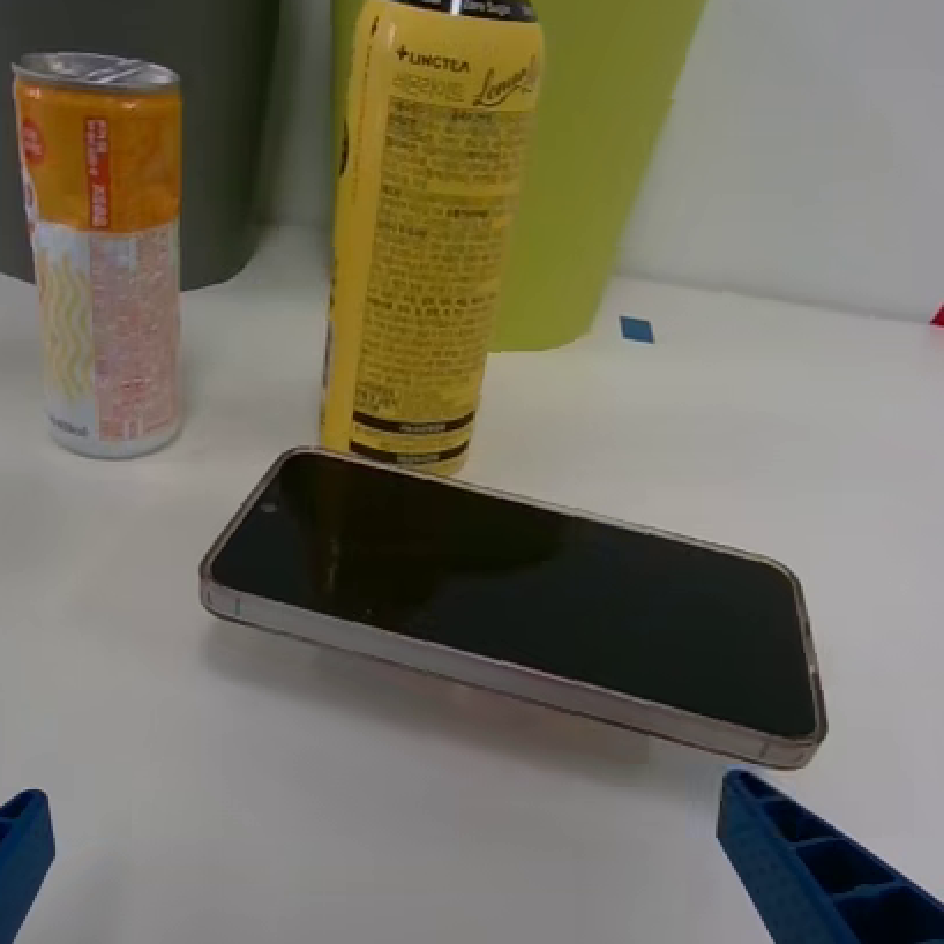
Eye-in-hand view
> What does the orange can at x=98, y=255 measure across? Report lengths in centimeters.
4.9 centimeters
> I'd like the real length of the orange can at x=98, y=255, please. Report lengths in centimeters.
13.8 centimeters
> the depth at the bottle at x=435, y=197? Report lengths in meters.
0.292 meters
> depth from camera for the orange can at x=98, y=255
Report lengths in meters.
0.300 meters
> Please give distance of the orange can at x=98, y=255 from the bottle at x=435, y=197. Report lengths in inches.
4.4 inches
